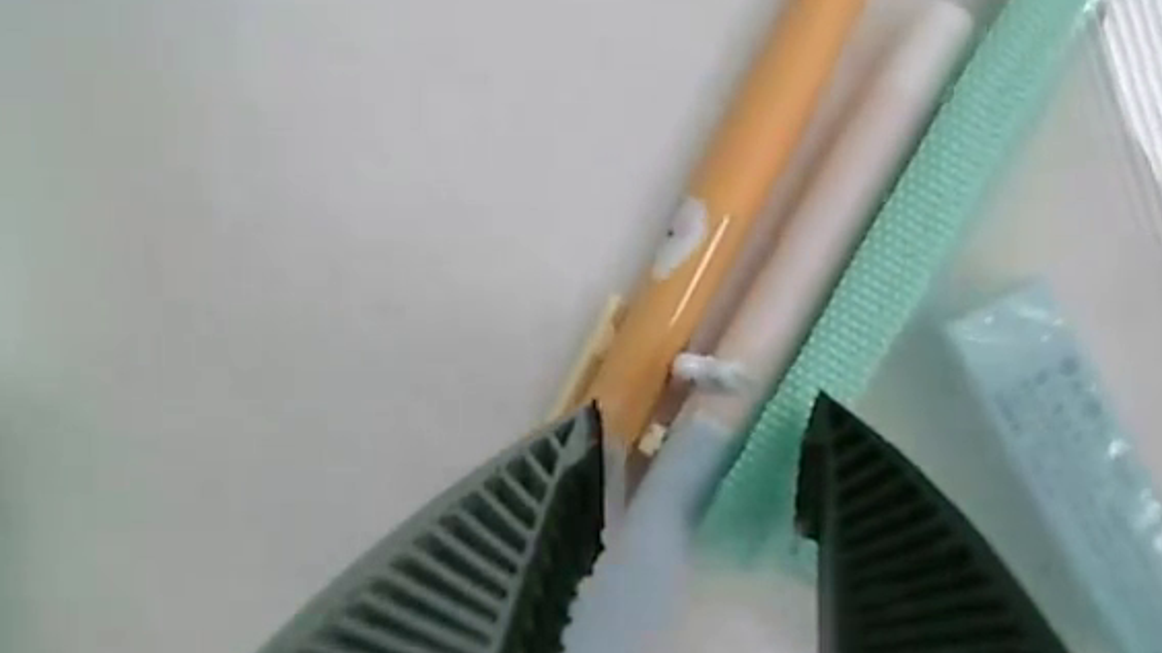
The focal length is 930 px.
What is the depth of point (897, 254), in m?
0.14
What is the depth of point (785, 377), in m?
0.14
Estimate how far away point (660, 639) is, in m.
0.15
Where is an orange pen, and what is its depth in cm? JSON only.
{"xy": [761, 132], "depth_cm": 14.7}
